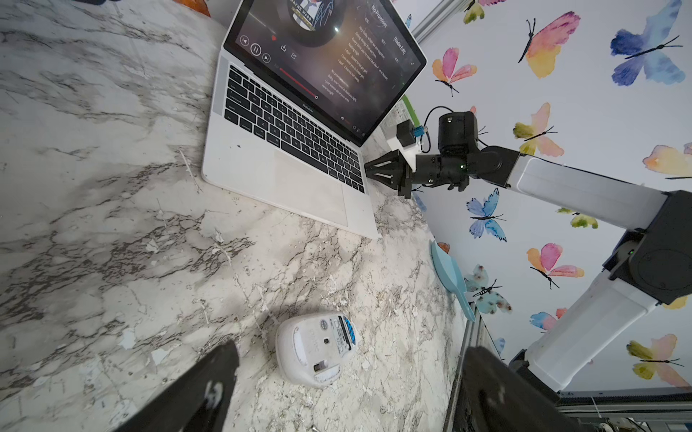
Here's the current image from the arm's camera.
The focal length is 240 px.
depth from camera, the white computer mouse near x=315, y=338 vs the silver laptop near x=320, y=63: closer
The sideways direction that takes the gripper away from the silver laptop near x=320, y=63 is right.
Sliding the white computer mouse near x=315, y=338 over to the silver laptop near x=320, y=63 would move it in the image in this vertical direction: up.
In image coordinates, the gripper lies on the following side of the white computer mouse near x=315, y=338: right.
